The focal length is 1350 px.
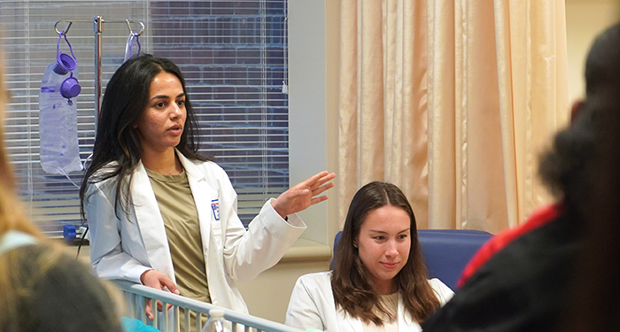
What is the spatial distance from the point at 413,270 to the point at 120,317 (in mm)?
3085

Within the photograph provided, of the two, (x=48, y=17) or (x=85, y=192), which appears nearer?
(x=85, y=192)

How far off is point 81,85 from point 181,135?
7.63 ft

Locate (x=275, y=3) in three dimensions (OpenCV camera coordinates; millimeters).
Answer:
(-177, -823, 6824)

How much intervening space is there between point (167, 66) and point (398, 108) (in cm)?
147

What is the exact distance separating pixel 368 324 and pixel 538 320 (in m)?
3.08

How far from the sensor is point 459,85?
16.4 feet

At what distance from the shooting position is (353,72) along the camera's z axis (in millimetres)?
5922

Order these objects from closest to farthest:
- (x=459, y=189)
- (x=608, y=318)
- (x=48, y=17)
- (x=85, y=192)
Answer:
(x=608, y=318)
(x=85, y=192)
(x=459, y=189)
(x=48, y=17)

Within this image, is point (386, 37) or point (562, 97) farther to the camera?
point (386, 37)

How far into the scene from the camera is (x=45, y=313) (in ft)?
3.47

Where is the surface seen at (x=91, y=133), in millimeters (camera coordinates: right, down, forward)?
(-1057, -159, 6539)

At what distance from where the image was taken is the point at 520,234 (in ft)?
3.21

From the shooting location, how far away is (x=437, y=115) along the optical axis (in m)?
5.07

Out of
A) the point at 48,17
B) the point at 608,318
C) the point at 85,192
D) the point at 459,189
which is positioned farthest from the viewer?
the point at 48,17

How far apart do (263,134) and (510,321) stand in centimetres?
591

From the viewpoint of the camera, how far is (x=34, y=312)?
41.3 inches

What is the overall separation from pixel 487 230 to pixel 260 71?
89.8 inches

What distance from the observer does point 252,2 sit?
6781 mm

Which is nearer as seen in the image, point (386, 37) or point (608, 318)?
point (608, 318)

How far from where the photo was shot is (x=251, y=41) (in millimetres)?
6828

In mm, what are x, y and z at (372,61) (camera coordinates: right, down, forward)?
(264, -442, 5707)

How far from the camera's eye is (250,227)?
395 cm
